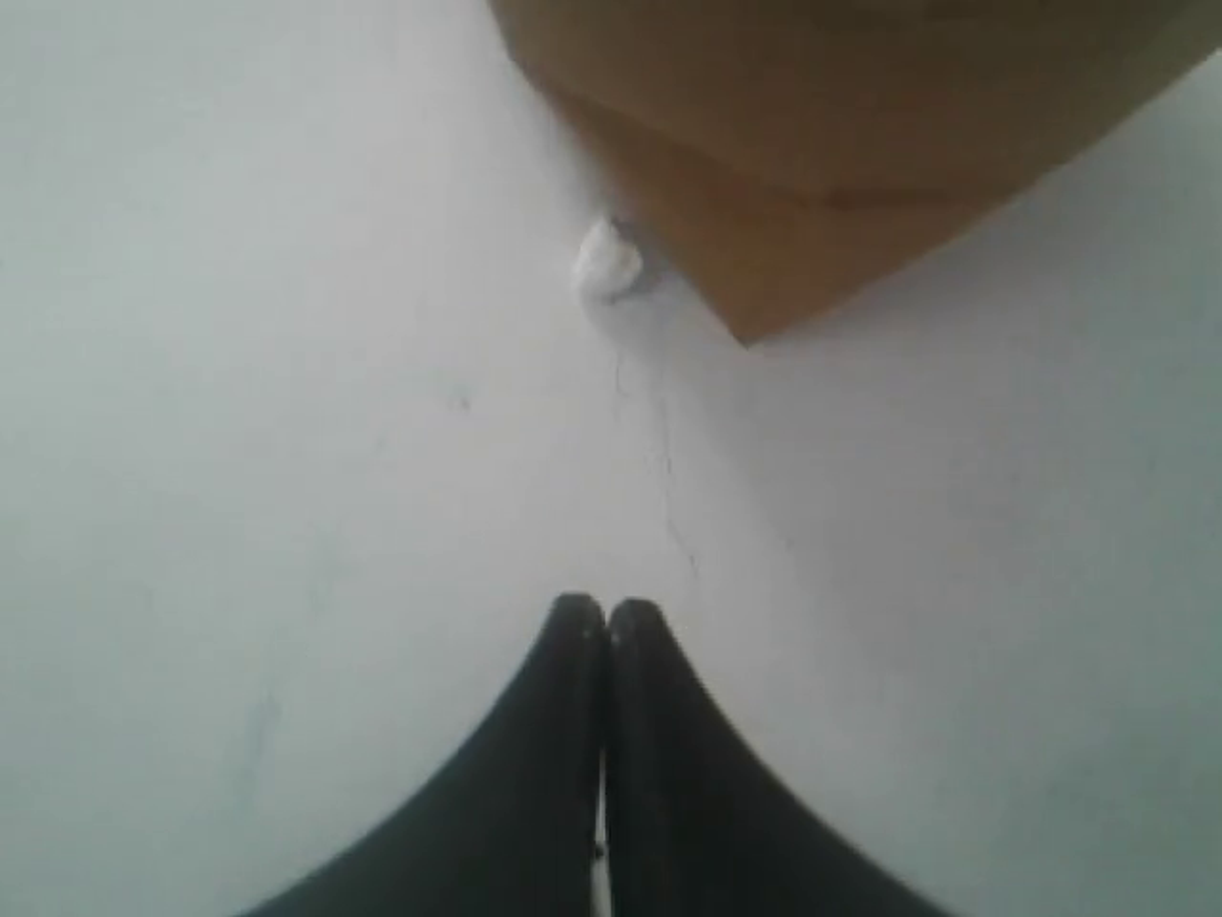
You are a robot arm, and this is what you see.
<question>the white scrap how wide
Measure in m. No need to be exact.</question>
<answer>0.02 metres</answer>
